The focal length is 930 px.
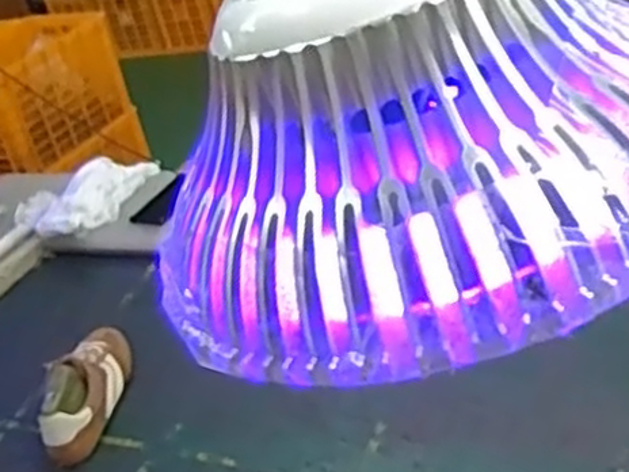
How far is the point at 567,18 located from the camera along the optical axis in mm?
162

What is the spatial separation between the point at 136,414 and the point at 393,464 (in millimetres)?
393

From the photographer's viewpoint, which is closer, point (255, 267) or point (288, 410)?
point (255, 267)

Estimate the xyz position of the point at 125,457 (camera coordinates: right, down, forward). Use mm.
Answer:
(-245, 287, 1190)

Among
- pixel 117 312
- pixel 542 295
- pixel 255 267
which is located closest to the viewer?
pixel 542 295

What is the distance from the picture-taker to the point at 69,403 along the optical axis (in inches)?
46.94

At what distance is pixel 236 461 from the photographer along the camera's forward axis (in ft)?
3.729

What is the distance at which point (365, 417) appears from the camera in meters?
1.151

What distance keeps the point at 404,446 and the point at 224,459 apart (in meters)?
0.229

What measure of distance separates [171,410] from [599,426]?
1.802ft

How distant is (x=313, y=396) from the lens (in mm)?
1221

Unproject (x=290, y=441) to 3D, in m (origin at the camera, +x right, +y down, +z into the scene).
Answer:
(-0.029, 0.254, 1.141)

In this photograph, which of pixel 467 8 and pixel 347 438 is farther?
pixel 347 438

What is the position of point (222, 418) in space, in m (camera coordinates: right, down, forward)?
(-0.120, 0.239, 1.208)

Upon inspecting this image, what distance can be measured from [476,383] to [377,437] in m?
0.147

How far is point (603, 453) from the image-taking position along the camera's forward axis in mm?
1007

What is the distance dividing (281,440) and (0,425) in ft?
1.412

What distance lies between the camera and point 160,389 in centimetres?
128.1

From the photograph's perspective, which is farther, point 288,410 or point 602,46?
point 288,410

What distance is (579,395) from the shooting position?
1.098 meters

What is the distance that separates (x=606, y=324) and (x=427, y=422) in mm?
268

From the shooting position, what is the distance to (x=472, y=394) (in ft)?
3.772

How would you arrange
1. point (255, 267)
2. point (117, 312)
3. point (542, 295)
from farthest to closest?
point (117, 312) > point (255, 267) > point (542, 295)
